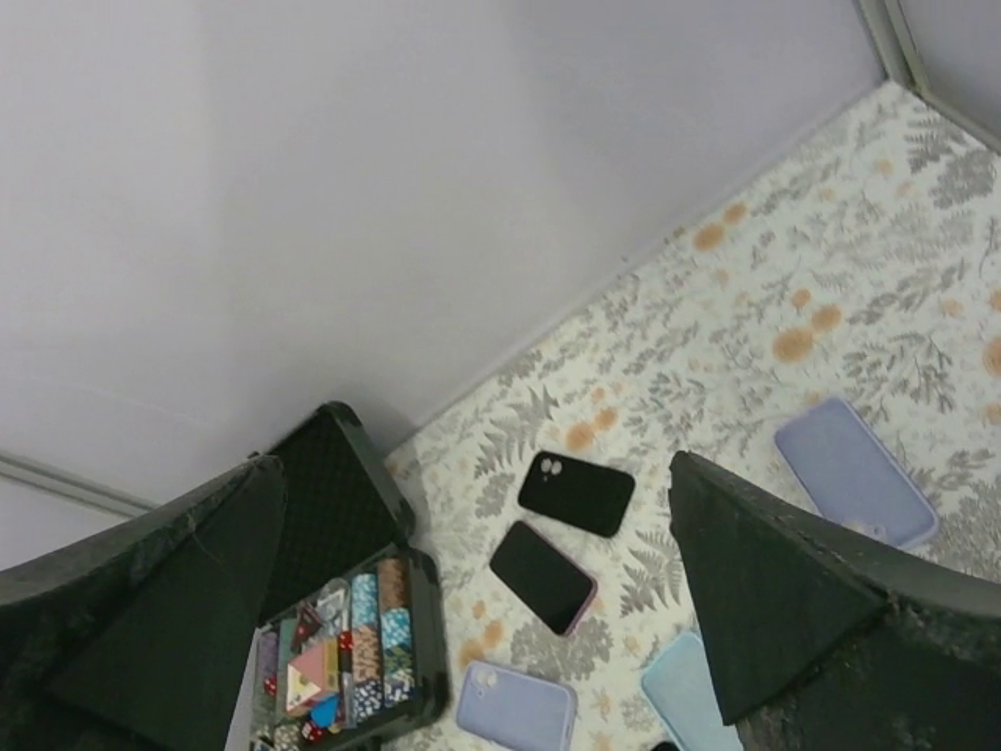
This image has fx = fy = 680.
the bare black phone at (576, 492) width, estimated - 76 mm
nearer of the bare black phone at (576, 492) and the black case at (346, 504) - the bare black phone
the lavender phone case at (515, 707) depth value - 711 mm
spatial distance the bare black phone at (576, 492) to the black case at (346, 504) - 332 mm
